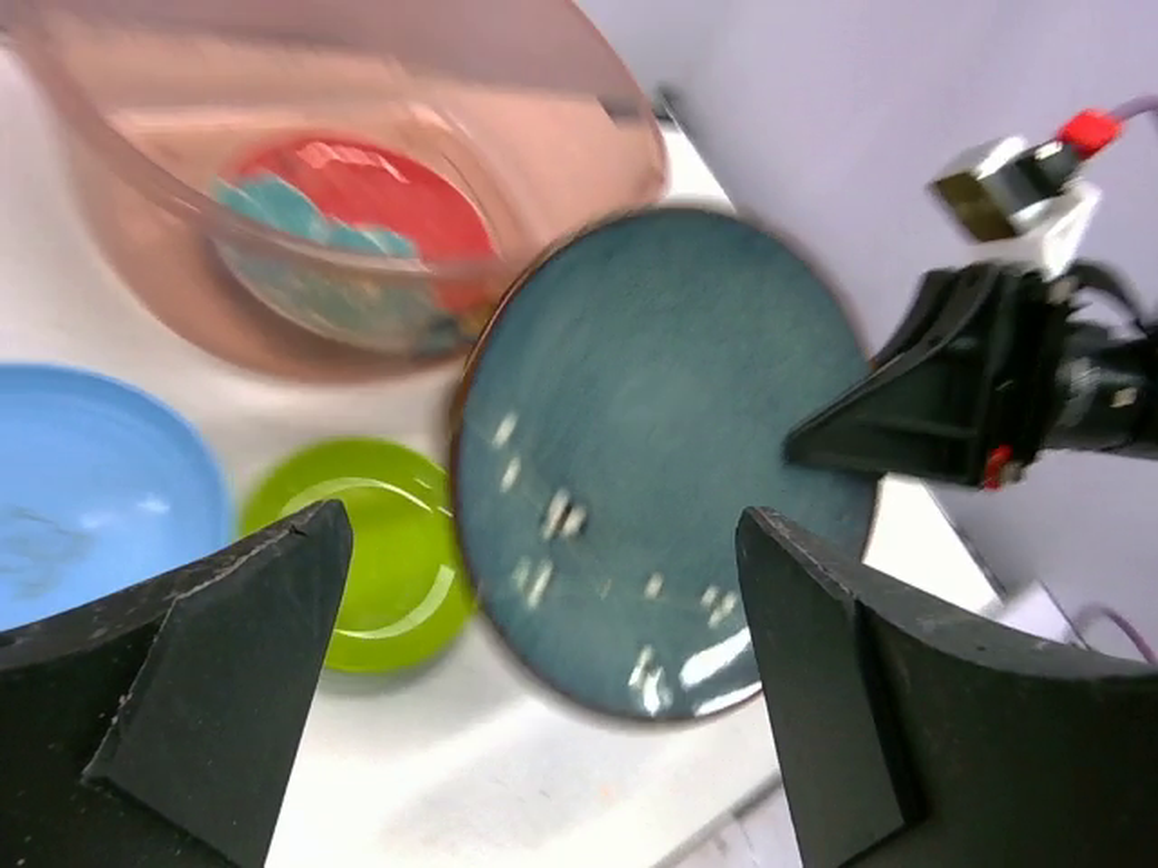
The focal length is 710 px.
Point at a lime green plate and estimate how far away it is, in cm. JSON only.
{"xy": [408, 601], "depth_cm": 43.9}
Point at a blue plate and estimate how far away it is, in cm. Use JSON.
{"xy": [645, 371], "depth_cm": 29.3}
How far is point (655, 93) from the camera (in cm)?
94.0
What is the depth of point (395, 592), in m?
0.439
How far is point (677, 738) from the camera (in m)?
0.478
